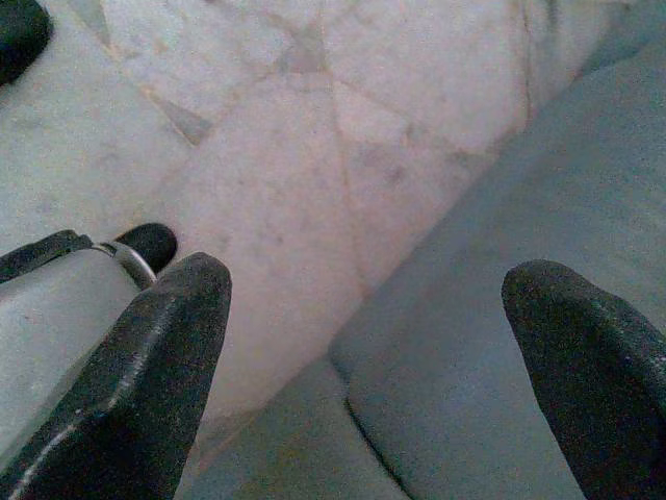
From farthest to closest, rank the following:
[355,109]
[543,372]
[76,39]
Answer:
[355,109]
[76,39]
[543,372]

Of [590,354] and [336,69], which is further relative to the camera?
[336,69]

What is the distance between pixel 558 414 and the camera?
0.083 m

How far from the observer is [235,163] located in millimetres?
627

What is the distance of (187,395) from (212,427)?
66.8 cm

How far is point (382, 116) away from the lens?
0.686 m

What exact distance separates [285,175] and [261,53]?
0.179 m

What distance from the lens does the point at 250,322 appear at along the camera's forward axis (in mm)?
664

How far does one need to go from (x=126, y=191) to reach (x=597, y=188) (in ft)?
1.848

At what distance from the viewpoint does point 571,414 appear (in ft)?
0.258

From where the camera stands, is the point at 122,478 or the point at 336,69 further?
the point at 336,69

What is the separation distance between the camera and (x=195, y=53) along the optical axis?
0.596m

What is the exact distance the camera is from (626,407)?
6.4 cm

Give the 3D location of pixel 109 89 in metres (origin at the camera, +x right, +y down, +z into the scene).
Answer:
(-0.303, -0.206, 0.571)

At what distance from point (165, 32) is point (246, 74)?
0.118 metres

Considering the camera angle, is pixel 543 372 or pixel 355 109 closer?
pixel 543 372

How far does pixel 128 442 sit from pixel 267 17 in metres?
0.666

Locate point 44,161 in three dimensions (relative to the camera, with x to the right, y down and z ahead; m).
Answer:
(-0.384, -0.105, 0.560)

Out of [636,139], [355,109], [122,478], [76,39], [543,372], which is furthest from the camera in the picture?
[355,109]

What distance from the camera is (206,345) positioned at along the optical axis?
0.279 feet

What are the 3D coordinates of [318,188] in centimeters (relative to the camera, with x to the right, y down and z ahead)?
(-2.3, -8.5, 66.8)

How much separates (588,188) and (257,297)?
47.2cm

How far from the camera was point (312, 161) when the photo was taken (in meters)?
0.660
